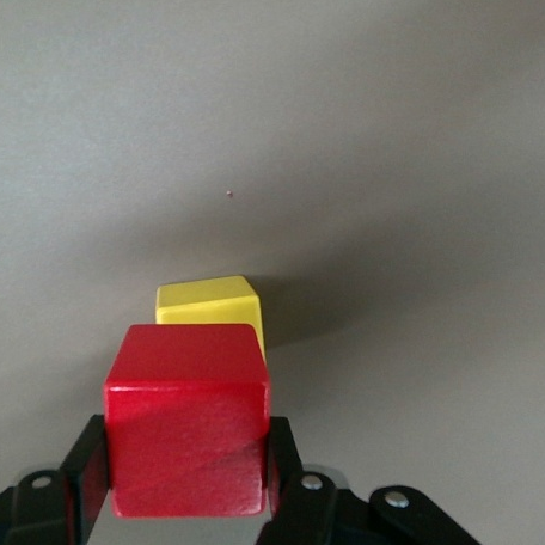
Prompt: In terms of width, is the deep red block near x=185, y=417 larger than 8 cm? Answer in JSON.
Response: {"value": false}

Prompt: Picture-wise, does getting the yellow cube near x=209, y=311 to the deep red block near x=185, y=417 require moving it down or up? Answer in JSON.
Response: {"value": "down"}

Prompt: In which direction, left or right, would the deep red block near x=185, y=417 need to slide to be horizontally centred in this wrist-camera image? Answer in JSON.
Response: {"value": "right"}

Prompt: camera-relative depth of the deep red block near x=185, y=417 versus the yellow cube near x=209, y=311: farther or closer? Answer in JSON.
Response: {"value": "closer"}

